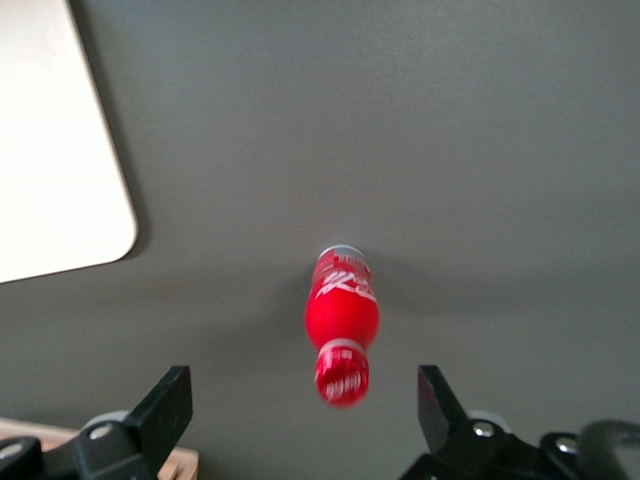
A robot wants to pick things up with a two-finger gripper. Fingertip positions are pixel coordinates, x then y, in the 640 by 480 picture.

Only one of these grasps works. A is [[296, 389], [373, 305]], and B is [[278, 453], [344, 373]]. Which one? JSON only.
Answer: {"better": "A", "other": "finger_hits_object"}

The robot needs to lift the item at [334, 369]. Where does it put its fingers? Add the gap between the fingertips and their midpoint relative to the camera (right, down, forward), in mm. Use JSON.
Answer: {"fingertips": [[296, 342], [385, 337]], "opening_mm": 49, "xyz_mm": [9, 55, 212]}

